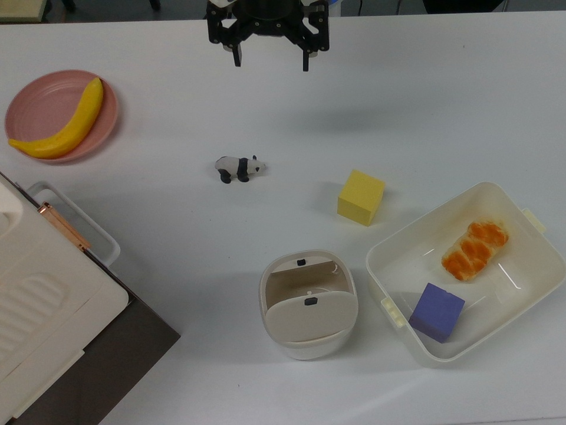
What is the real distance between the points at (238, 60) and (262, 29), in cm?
7.0
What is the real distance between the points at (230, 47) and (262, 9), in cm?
10.8
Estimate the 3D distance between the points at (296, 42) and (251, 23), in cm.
6.1
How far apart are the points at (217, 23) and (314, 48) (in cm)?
12.3
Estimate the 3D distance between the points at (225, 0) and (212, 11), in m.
0.106
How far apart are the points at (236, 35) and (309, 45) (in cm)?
9.1
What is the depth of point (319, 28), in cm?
63.4
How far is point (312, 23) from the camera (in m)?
0.633
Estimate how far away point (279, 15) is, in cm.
58.9
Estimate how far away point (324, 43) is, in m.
0.659
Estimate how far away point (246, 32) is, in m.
0.638
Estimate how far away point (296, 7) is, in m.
0.604
